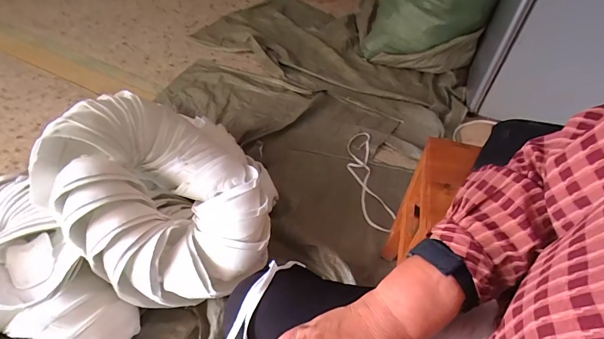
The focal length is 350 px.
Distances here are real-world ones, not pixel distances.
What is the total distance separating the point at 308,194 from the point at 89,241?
0.583m

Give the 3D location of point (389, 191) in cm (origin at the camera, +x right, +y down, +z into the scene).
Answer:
(29.0, 7.3, 115.0)

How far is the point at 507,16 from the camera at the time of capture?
1457 millimetres

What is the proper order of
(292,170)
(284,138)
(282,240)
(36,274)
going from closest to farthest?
(36,274), (282,240), (292,170), (284,138)

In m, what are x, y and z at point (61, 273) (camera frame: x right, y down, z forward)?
(-0.485, 0.209, 0.697)

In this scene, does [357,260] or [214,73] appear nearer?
[357,260]

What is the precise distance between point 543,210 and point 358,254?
0.680 m

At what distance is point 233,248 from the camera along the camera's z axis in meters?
0.736

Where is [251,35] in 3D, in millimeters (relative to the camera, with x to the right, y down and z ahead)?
(-255, -671, 1730)

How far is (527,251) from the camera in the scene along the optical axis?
0.998ft

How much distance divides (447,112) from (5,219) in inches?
59.98

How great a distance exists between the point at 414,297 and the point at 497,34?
1.547 m

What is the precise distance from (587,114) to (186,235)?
723 mm

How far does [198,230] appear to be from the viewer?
30.31 inches

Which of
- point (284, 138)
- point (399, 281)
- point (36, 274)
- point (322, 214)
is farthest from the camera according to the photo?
point (284, 138)

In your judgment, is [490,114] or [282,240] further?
[490,114]

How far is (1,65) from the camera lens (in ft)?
4.891

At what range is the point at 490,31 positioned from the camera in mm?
1455

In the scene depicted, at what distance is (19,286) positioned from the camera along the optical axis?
0.681 metres

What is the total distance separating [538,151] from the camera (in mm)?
329

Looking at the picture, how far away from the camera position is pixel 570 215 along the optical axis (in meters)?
0.287

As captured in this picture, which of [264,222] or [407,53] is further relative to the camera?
[407,53]

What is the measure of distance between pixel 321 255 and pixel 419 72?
46.80 inches
